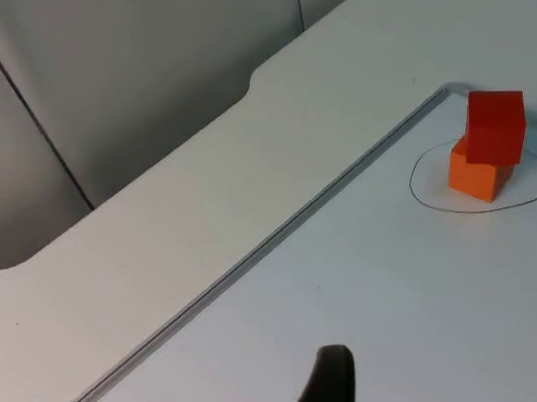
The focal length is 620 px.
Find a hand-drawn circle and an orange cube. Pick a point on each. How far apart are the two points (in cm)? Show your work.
Hand-drawn circle: at (533, 180), depth ≈ 65.7 cm
Orange cube: at (479, 180), depth ≈ 62.8 cm
Offset across the image ≈ 6.3 cm
Depth offset = 65.7 − 62.8 = 2.9 cm
Straight-line distance = √(offset across the image² + depth offset²) = √(6.3² + 2.9²) = 6.9 cm
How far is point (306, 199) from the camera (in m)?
0.686
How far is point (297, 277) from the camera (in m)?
0.614
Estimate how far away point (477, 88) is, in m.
0.771
